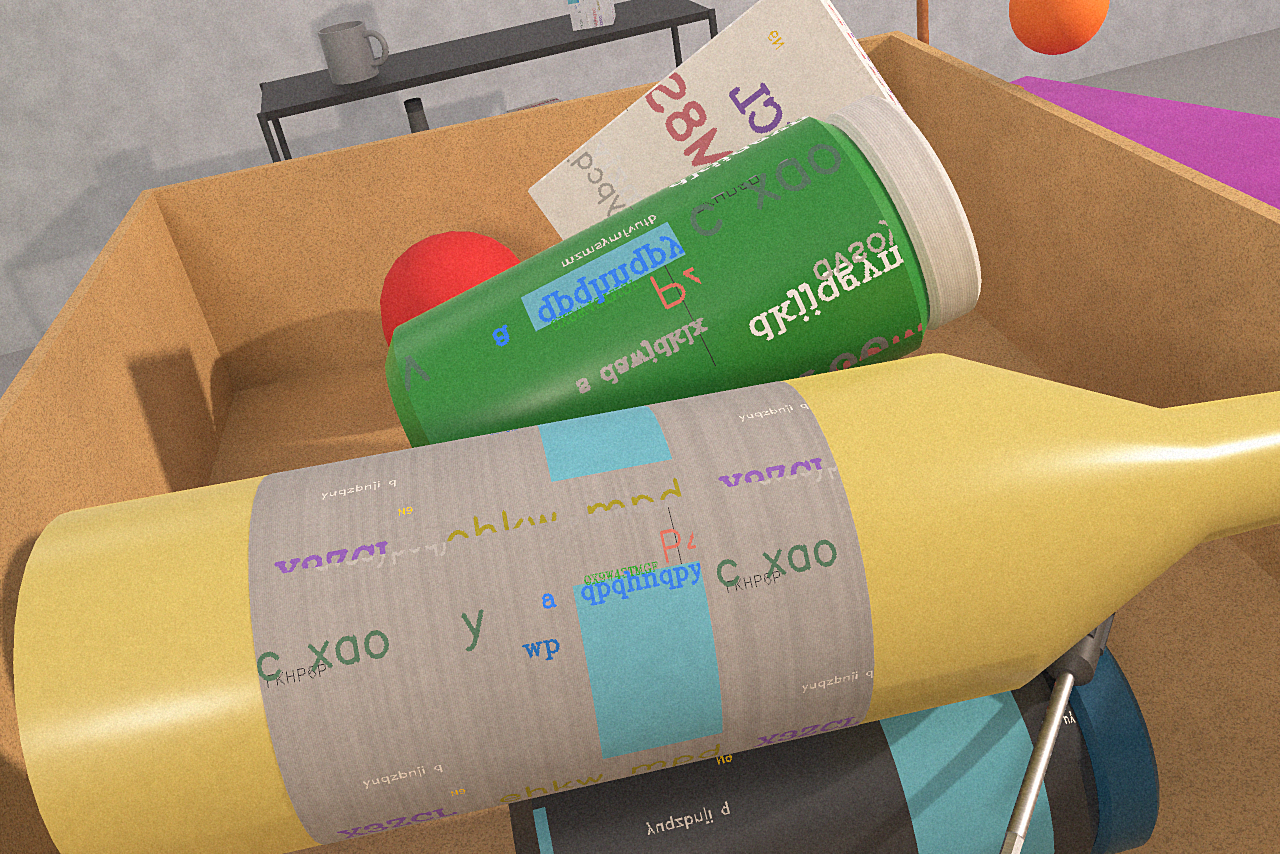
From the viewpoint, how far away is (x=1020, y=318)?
49.6 centimetres

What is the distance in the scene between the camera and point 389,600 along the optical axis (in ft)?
0.630

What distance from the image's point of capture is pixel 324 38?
168.7 centimetres

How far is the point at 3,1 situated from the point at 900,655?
2.674 metres

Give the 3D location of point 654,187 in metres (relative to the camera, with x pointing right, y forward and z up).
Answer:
(0.005, 0.381, 0.085)

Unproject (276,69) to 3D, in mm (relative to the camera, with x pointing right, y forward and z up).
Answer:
(-839, 2493, 825)

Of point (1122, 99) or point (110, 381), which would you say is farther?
point (1122, 99)

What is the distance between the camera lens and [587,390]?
27.0 cm

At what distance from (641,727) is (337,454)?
14.05 inches

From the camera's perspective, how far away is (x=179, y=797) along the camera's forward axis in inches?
7.43

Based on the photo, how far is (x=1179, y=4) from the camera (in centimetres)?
306.9

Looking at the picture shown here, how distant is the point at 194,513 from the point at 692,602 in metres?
0.096

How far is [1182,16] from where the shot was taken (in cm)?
309.0

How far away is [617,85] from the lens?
2.730 meters

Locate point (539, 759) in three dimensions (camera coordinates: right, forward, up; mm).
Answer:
(-19, 201, -62)

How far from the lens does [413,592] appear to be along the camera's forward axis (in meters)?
0.193

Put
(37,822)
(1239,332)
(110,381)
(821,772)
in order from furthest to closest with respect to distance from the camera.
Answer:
1. (110,381)
2. (1239,332)
3. (37,822)
4. (821,772)

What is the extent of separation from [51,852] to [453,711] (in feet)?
0.635

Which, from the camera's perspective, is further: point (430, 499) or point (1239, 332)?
point (1239, 332)

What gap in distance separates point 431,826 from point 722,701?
0.162m

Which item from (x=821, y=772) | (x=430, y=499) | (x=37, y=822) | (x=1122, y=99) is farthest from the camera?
(x=1122, y=99)

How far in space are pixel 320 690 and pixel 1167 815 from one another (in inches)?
9.03
